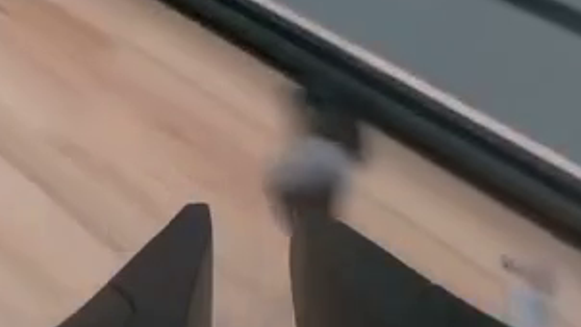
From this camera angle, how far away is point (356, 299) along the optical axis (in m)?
0.08

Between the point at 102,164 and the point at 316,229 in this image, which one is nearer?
the point at 316,229

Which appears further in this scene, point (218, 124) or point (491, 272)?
point (218, 124)

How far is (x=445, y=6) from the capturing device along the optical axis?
1.59 metres

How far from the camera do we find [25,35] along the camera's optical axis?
35.0 cm

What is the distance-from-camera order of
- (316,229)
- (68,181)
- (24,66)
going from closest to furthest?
(316,229) → (68,181) → (24,66)

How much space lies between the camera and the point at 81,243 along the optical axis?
0.946ft

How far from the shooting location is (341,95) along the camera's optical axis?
1.095 feet

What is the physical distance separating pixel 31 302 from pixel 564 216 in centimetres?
24.0

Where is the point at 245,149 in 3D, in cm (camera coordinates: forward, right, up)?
(31.9, -2.4, 0.8)

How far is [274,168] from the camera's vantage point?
0.31 m

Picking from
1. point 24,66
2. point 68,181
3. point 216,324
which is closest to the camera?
point 216,324

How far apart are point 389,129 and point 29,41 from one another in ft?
0.69

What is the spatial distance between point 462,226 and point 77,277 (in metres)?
0.18

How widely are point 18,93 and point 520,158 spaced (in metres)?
0.26

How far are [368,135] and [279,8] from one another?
87 millimetres

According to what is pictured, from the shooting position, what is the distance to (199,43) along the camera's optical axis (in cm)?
35.2

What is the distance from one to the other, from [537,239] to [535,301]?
0.096 ft

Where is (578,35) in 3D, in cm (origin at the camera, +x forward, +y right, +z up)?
(154.9, 65.8, 30.1)

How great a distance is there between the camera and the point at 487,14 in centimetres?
157.8

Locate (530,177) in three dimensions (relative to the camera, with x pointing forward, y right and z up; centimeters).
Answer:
(30.1, 10.6, -0.6)

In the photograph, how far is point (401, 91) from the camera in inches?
12.66

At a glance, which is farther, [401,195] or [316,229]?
[401,195]
